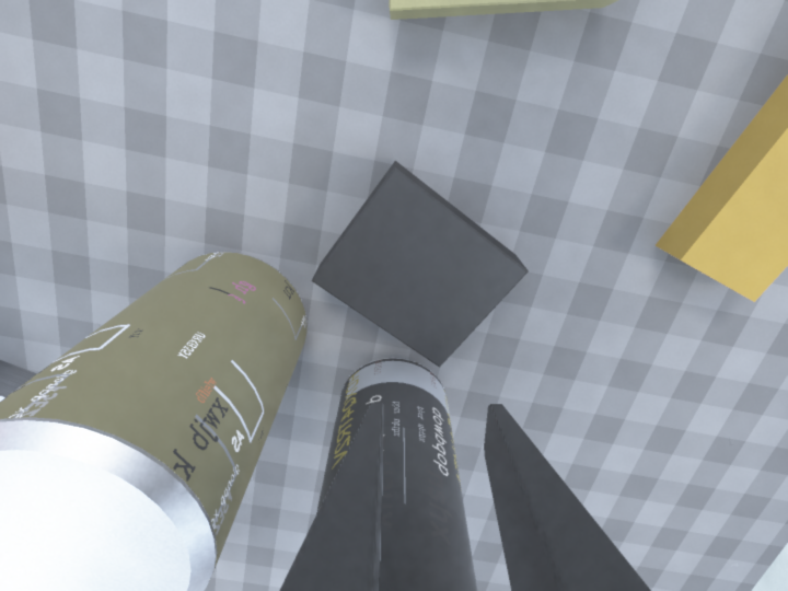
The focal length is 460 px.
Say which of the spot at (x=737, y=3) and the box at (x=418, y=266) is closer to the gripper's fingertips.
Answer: Pretty sure it's the box at (x=418, y=266).
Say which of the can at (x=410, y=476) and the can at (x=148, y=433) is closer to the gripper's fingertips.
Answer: Pretty sure it's the can at (x=410, y=476).
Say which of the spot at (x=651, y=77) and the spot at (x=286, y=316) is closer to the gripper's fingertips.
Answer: Pretty sure it's the spot at (x=286, y=316).
